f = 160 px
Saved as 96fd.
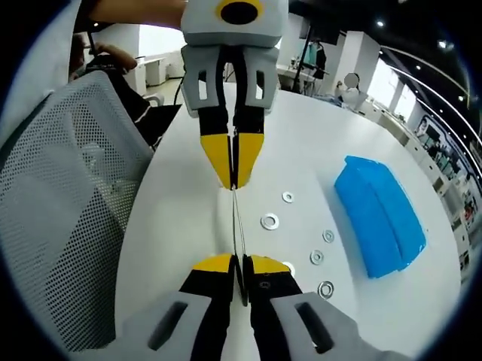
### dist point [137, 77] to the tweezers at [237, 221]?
Roughly 3383 mm.

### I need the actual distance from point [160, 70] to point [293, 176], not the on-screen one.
Roughly 4237 mm.

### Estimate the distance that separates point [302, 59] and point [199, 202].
Roughly 1885 mm.

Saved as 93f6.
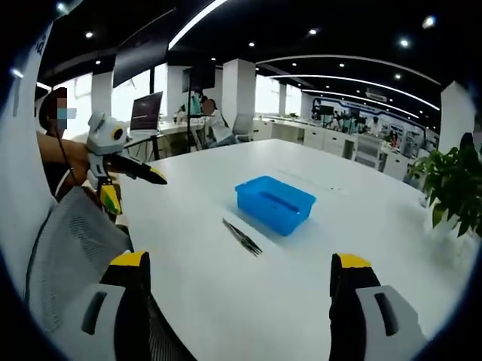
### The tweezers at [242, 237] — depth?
Roughly 308 mm.

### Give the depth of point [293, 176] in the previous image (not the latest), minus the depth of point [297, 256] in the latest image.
-45 mm.

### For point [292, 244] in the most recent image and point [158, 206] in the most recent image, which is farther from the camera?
Point [158, 206] in the most recent image.

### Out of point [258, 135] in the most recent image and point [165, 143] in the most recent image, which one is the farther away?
Point [258, 135] in the most recent image.

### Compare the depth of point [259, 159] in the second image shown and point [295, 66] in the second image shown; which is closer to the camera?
Point [259, 159] in the second image shown.

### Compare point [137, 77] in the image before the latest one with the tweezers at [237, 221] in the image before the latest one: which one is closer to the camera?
The tweezers at [237, 221] in the image before the latest one.

